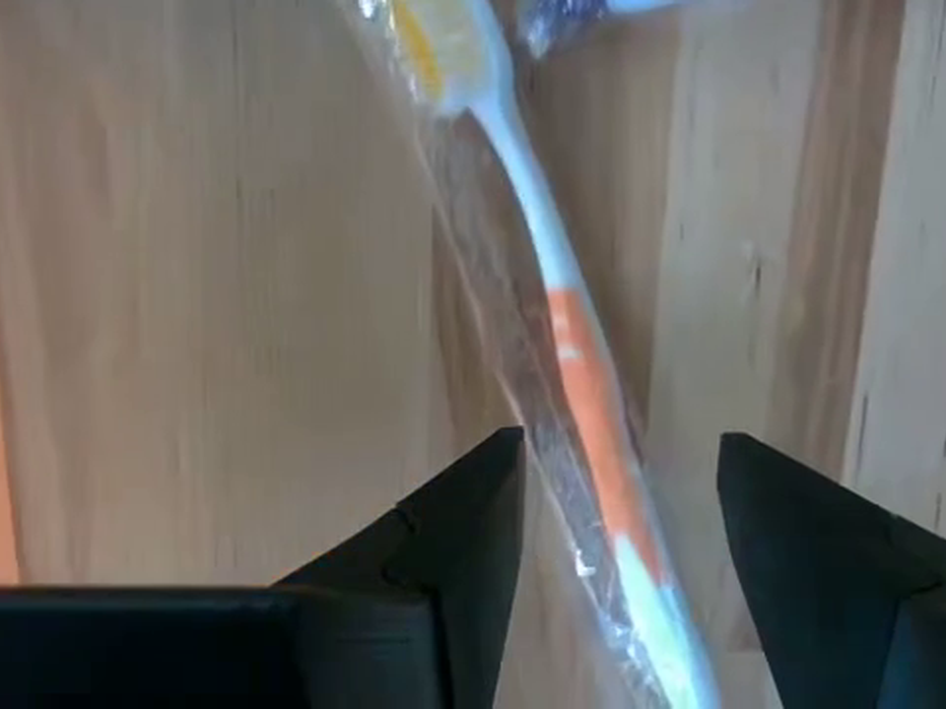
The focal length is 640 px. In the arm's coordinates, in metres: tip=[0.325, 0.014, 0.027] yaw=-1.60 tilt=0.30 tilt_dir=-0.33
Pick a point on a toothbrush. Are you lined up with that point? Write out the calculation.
Toothbrush: at (470, 69)
Where the gripper would land: (607, 445)
Offset right in the picture ≈ -0.026 m
Offset up in the picture ≈ 0.072 m
Picture right, in the arm's axes = (cos(yaw), sin(yaw)) = (cos(-1.60), sin(-1.60)) = (-0.029, -1.000)
Picture up, in the arm's axes = (-sin(yaw), cos(yaw)) = (1.000, -0.029)
Move = offset right · picture right + offset up · picture up = -0.026 · (-0.029, -1.000) + 0.072 · (1.000, -0.029) = (0.073, 0.024) m
New position = tip + move = (0.325, 0.014) + (0.073, 0.024) = (0.398, 0.038) m
Distance to move = √(0.073² + 0.024²) = 0.077 m
Lined up (within 0.02 m)? 0.077 ≥ 0.02, so no
